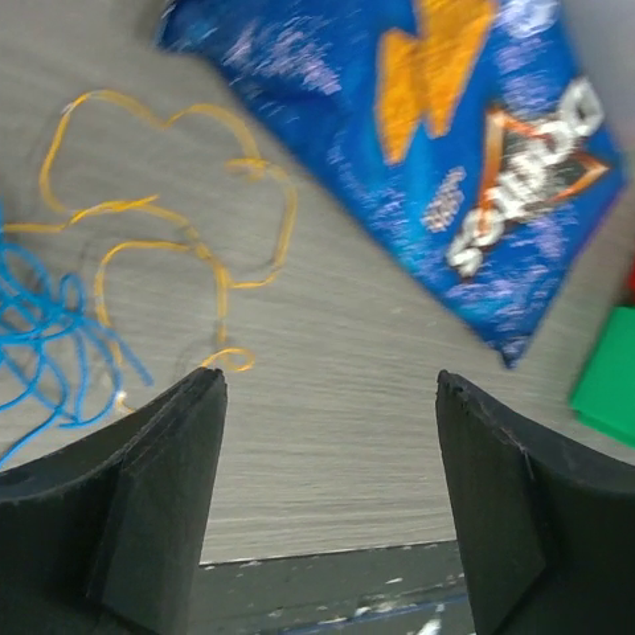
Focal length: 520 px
- measured fingertip distance to the blue chip bag seen at x=447, y=118: 0.189 meters
